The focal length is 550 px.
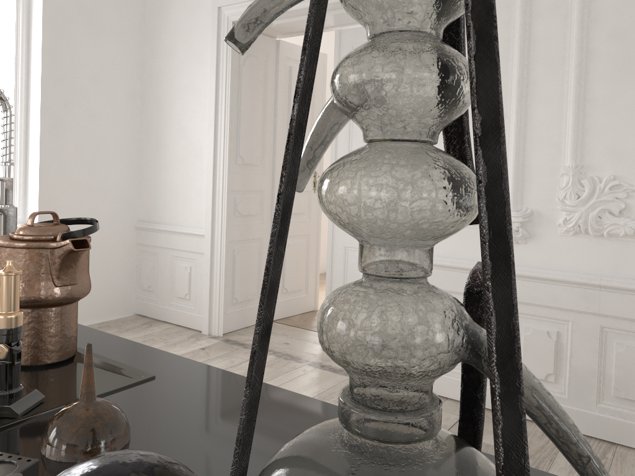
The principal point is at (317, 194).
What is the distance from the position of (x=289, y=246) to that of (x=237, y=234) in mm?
622

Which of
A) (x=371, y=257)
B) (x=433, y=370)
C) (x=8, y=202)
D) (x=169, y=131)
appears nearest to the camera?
(x=433, y=370)

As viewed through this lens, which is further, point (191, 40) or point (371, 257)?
point (191, 40)

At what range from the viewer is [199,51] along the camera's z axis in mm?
4354

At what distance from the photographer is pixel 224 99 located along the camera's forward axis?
418 centimetres

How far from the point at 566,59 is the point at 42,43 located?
354cm

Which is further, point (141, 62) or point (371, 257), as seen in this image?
point (141, 62)

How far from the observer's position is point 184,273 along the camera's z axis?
4.44m

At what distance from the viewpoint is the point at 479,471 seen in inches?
13.6

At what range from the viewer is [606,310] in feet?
8.83

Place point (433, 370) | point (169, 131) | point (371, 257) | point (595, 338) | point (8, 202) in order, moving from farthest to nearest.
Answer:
point (169, 131), point (595, 338), point (8, 202), point (371, 257), point (433, 370)

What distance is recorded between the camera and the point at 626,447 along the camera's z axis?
266cm

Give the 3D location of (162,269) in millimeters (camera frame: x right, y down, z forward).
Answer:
(-1306, 632, 4609)

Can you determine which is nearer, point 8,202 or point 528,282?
point 8,202

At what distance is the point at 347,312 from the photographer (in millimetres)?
333

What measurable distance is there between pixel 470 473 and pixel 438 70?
247mm

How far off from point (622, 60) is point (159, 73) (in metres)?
3.46

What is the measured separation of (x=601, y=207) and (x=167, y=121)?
10.9 feet

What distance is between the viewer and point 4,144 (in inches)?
53.2

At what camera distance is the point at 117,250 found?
464 cm

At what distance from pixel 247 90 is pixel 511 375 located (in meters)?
4.24

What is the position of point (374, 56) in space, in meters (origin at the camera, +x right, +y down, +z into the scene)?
(0.03, -0.08, 0.32)

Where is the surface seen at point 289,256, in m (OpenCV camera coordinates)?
(-0.24, 0.55, 4.85)
